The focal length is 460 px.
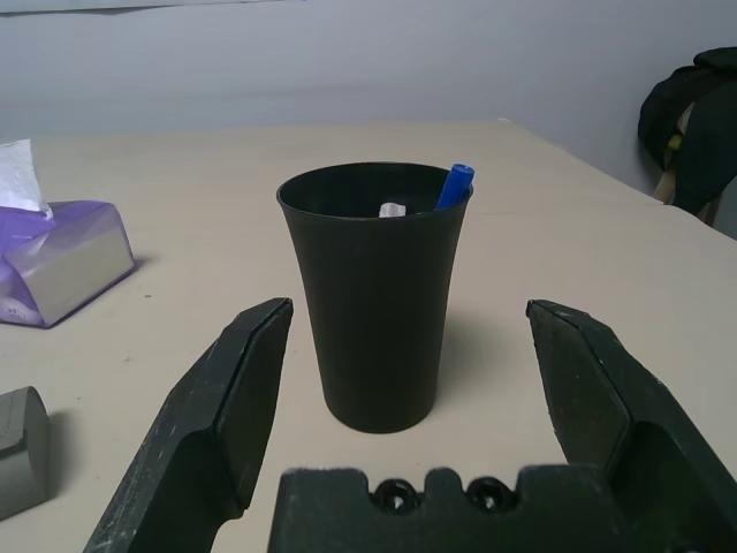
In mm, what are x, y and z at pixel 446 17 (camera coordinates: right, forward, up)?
(237, 1269, 720)

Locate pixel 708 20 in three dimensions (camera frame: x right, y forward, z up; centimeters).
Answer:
(99.7, 129.5, 72.7)

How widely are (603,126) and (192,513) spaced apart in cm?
166.3

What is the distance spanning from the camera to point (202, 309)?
0.332 m

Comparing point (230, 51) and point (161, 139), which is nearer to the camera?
point (161, 139)

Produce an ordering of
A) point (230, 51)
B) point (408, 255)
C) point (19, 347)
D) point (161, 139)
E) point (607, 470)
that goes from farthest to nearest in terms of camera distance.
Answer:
point (230, 51)
point (161, 139)
point (19, 347)
point (408, 255)
point (607, 470)

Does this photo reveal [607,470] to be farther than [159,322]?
No

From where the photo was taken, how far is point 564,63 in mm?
1341

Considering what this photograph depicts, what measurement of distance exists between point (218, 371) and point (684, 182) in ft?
4.796

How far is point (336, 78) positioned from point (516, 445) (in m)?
1.306

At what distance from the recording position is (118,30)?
125.7 cm

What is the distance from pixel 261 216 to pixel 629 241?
37.1cm

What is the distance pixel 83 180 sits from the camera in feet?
2.200

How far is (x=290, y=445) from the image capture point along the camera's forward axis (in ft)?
0.710

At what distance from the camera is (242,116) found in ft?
4.491

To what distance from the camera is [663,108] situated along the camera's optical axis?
1284mm

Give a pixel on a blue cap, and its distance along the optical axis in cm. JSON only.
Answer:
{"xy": [455, 183], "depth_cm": 18.6}

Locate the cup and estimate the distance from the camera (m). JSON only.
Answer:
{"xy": [375, 294], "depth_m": 0.182}

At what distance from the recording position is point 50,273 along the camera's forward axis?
31.3 cm
